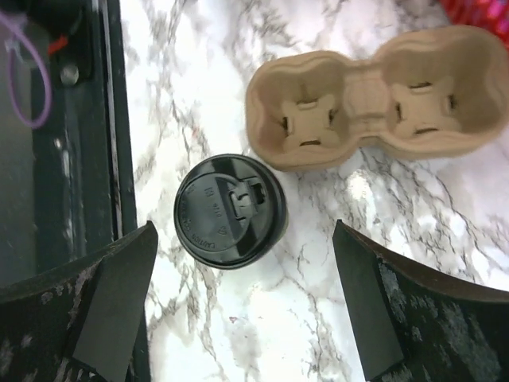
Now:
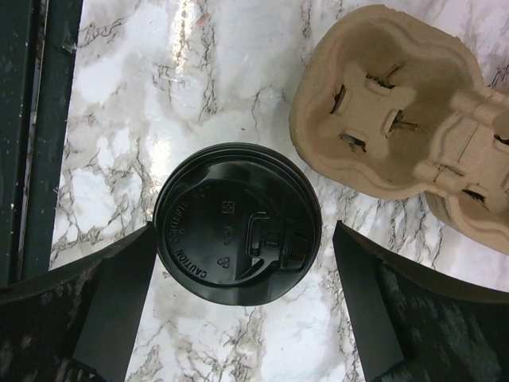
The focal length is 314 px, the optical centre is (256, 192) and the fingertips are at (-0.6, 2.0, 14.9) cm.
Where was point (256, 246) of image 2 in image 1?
[238, 211]
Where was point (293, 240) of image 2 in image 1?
[255, 191]
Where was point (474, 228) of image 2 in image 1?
[416, 143]
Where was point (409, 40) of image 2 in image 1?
[293, 67]
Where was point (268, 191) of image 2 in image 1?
[228, 169]
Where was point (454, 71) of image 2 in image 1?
[332, 65]
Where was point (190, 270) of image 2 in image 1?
[204, 246]
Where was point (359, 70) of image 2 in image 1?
[290, 102]
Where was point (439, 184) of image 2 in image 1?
[372, 130]
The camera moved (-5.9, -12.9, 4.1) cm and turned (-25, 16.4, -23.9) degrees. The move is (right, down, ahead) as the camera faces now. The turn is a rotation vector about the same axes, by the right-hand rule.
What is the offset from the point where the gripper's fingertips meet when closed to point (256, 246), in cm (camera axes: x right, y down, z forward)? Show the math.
Match in image 1: (238, 211)
Lens distortion: small
Corrected for the turn = (238, 211) rotated by (25, -16.4, 23.9) degrees = (164, 36)
Parallax in y = 36 - 246 = -210 px
Pixels from centre = 36 - 192 = -156 px
Depth = (focal length * move down - pixels from centre * move ahead) / parallax = (314 * (-12.9) - (-156) * 4.1) / (-210) = (-4050.6 - (-639.6)) / (-210) = -3411 / (-210) = 16.2 cm
Right of the camera = (x - centre x) * depth / focal length = (256 - 256) * 16.2 / 314 = 0.0 cm
Down from the camera = (y - centre y) * depth / focal length = (246 - 192) * 16.2 / 314 = 2.8 cm
From the fingertips = (right, down, depth) - fingertips = (0.0, 2.8, 16.2) - (-0.6, 2.0, 14.9) = (0.6, 0.8, 1.3) cm
Is that point where the fingertips would close? maybe
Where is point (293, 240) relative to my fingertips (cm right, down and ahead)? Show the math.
Match in image 1: (255, 191)
Lens distortion: small
Corrected for the turn = (255, 191) rotated by (25, -16.4, 23.9) degrees = (191, 23)
Parallax in y = 23 - 240 = -217 px
Pixels from centre = 23 - 192 = -169 px
Depth = (focal length * move down - pixels from centre * move ahead) / parallax = (314 * (-12.9) - (-169) * 4.1) / (-217) = (-4050.6 - (-692.9)) / (-217) = -3357.7 / (-217) = 15.5 cm
Right of the camera = (x - centre x) * depth / focal length = (293 - 256) * 15.5 / 314 = 1.8 cm
Down from the camera = (y - centre y) * depth / focal length = (240 - 192) * 15.5 / 314 = 2.4 cm
From the fingertips = (right, down, depth) - fingertips = (1.8, 2.4, 15.5) - (-0.6, 2.0, 14.9) = (2.4, 0.4, 0.6) cm
Is that point where the fingertips would close? maybe
